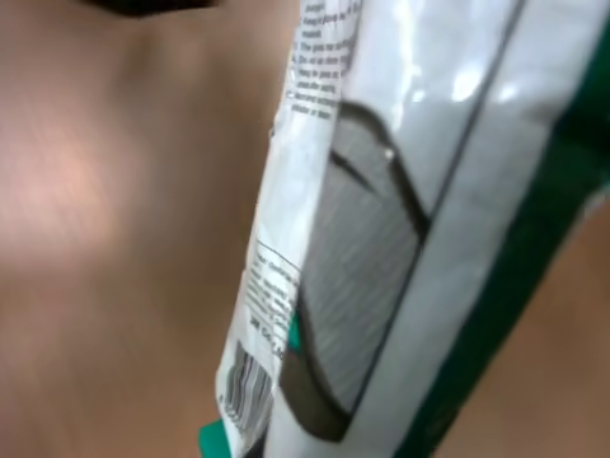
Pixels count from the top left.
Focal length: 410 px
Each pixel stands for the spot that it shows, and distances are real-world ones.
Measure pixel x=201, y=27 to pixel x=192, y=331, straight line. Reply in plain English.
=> Between pixel x=201, y=27 and pixel x=192, y=331, the distance is 224 mm.
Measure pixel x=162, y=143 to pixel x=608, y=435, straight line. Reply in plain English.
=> Between pixel x=162, y=143 and pixel x=608, y=435, the distance is 371 mm.
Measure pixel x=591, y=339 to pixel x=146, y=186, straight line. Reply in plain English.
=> Between pixel x=591, y=339 and pixel x=146, y=186, the distance is 331 mm.
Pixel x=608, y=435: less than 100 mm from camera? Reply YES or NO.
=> NO
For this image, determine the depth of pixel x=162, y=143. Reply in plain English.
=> The distance between the lens and pixel x=162, y=143 is 310 mm.
